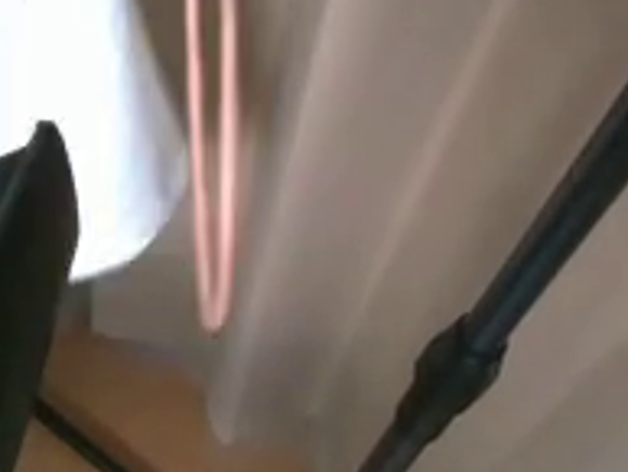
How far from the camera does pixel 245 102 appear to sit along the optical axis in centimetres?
88.6

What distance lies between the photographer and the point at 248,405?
123.8 cm

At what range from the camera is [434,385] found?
0.483 meters

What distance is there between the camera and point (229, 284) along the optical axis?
107.6 centimetres

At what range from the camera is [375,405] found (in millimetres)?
1074

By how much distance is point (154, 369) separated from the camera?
1350mm
